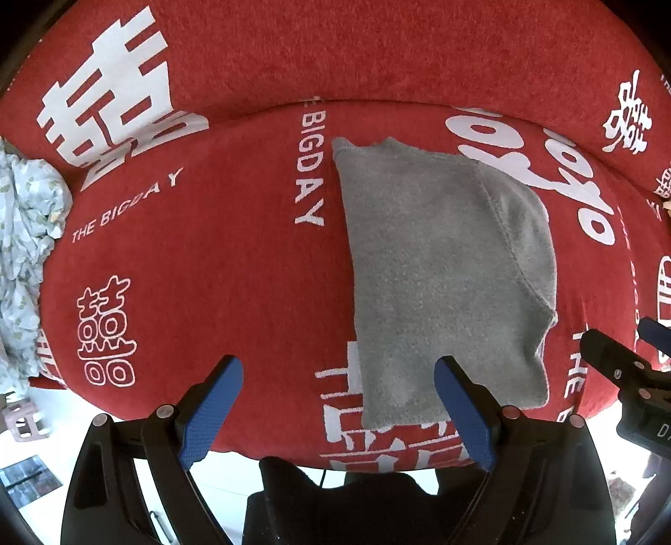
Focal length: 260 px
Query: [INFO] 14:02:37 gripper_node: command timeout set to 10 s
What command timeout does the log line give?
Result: The command timeout is 10 s.
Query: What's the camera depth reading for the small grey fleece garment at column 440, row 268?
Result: 8.5 inches
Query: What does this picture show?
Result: A grey piece of cloth lies on a red fabric surface printed with white characters and lettering, with black gripper fingers reaching in from the lower edge.
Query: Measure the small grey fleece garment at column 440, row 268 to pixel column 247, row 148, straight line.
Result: 12.0 inches
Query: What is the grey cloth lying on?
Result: The grey cloth is lying on the red printed fabric.
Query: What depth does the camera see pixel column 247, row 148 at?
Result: 12.6 inches
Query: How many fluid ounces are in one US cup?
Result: There are 8 US fluid ounces in one US cup.
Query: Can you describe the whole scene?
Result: A red fabric surface with white printed characters and English words fills most of the view, and a folded-looking grey cloth rests on it. Black gripper fingers with blue-grey pads come in from the bottom and right, and a pale patterned fabric is bunched up at the left edge. Beyond the red fabric, a bright white floor with a few objects can be seen.
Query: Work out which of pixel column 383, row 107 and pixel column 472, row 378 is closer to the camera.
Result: pixel column 472, row 378
